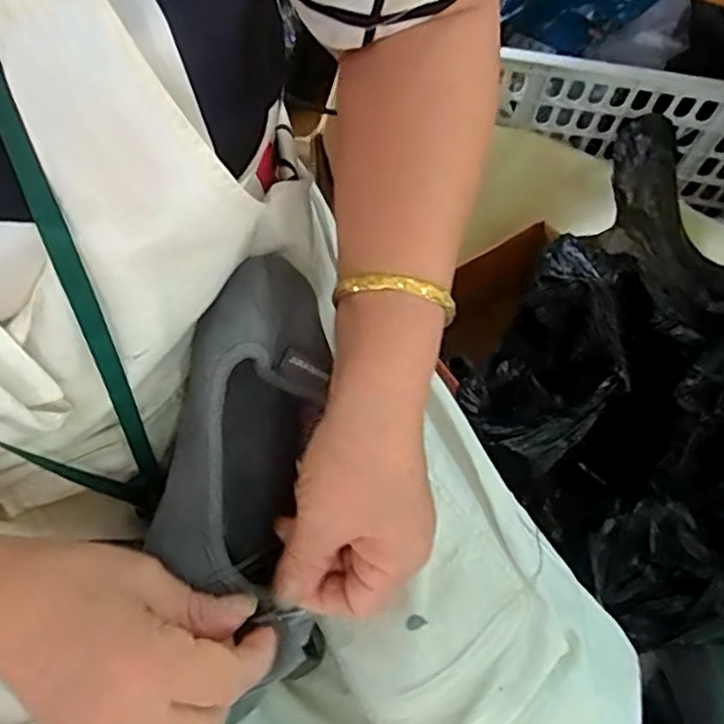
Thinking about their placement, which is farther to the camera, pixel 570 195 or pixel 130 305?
pixel 570 195

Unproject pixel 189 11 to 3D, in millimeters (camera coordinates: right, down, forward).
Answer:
(-51, -104, 198)

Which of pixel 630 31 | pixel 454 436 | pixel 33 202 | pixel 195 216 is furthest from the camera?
pixel 630 31

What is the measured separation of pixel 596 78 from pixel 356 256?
1.915 ft

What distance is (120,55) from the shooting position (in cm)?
18.5

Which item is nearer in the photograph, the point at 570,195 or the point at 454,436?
the point at 454,436

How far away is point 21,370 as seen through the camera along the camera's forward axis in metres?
0.258

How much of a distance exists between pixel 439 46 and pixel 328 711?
364 mm

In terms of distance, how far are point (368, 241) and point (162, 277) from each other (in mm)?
104

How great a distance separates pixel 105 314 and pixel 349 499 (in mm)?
127

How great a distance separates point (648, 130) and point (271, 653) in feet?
2.313

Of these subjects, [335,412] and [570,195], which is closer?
[335,412]

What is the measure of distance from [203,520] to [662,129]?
0.683 m

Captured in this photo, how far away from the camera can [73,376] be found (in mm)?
283

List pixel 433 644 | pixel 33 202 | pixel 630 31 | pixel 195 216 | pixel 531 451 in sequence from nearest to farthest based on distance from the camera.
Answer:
pixel 33 202
pixel 195 216
pixel 433 644
pixel 531 451
pixel 630 31

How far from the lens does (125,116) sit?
0.197 meters

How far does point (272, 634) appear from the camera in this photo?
1.016 feet

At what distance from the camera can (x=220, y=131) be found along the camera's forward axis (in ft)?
0.749

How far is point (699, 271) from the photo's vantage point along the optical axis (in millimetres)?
765

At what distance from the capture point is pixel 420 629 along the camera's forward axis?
13.46 inches

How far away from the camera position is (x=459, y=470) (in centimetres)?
38.5

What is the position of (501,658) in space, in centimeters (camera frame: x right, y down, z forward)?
(6.9, 14.7, 33.2)

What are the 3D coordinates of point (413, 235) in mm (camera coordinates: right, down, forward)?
(24, -58, 308)
